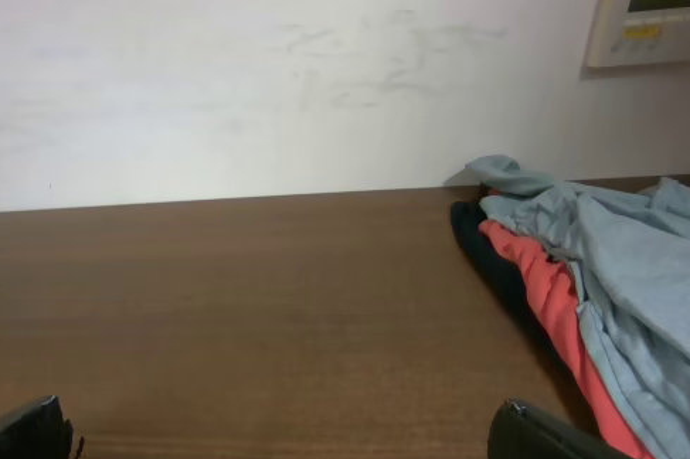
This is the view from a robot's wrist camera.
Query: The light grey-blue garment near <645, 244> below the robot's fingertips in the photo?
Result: no
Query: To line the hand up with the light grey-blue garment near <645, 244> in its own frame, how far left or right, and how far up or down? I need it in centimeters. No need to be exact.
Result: right: 28 centimeters, then down: 7 centimeters
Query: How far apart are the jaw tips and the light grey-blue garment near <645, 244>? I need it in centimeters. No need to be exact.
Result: 38 centimeters
